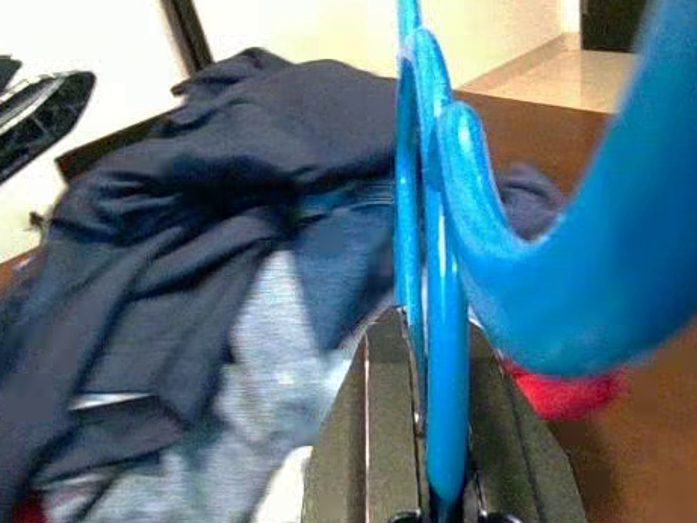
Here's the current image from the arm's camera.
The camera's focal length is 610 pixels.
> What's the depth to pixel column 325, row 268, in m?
I'd estimate 0.284 meters.
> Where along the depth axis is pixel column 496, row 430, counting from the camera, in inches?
Roughly 3.0 inches from the viewpoint.
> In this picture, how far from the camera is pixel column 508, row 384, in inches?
Approximately 3.3 inches.
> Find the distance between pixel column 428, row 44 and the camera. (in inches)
Approximately 3.7 inches.
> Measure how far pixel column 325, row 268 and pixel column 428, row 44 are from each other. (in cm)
About 19.5 centimeters, straight-line.
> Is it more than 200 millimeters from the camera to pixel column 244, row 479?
yes
